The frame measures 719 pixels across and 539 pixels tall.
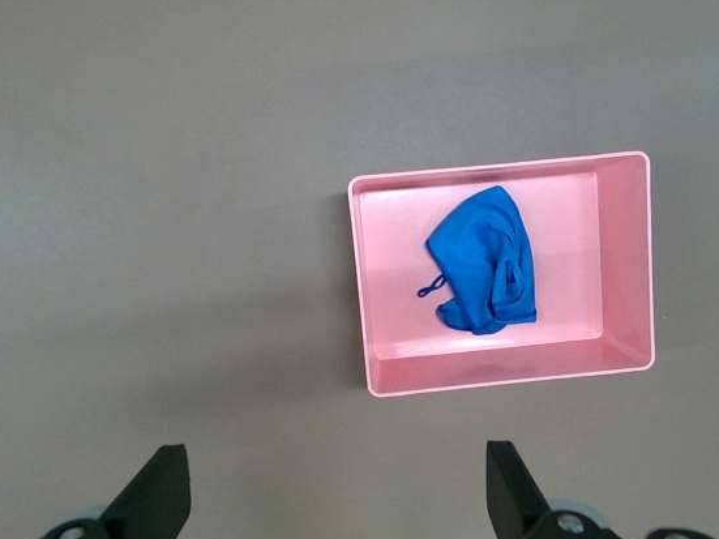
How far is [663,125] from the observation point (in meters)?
0.616

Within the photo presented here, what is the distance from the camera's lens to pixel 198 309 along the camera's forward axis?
0.646 meters

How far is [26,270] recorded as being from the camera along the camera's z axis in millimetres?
641

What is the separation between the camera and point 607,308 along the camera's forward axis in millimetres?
638

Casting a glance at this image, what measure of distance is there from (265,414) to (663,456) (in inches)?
21.18

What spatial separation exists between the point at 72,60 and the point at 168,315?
0.328 metres

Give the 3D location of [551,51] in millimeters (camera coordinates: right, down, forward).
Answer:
(234, -266, 606)

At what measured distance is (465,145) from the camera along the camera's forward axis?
620mm

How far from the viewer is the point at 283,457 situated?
2.199ft

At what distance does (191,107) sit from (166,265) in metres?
0.197

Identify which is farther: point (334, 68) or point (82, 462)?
point (82, 462)

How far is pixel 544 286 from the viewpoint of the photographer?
64.4 centimetres

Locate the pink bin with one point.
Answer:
(375,292)

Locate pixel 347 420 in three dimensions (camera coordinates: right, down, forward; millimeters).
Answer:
(-15, 199, 664)

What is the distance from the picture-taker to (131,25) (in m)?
0.604

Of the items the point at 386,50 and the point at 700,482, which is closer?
the point at 386,50

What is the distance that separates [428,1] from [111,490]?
745 millimetres
